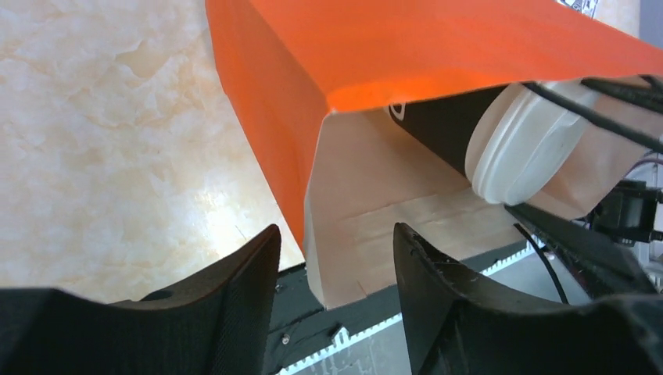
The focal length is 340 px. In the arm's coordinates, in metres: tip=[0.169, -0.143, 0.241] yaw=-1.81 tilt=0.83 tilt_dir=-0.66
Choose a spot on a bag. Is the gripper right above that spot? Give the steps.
Bag: at (325, 60)
Spot straight below the gripper: (248, 180)
Gap right in the image ≈ -0.018 m, after correcting for the viewing angle (in raw pixels, the point is right of the landing spot)
Gap up in the image ≈ 0.064 m
Image right, in the arm's axes = (cos(yaw), sin(yaw)) = (cos(-1.81), sin(-1.81)) = (-0.237, -0.972)
Image up, in the arm's axes = (-sin(yaw), cos(yaw)) = (0.972, -0.237)
Move = gap right * image right + gap up * image up = -0.018 * (-0.237, -0.972) + 0.064 * (0.972, -0.237) = (0.066, 0.002) m
New position = tip + move = (0.169, -0.143) + (0.066, 0.002) = (0.235, -0.141) m
Distance to move = sqrt(0.066^2 + 0.002^2) = 0.066 m
Lined up (within 0.02 m)? 0.066 >= 0.02, so no
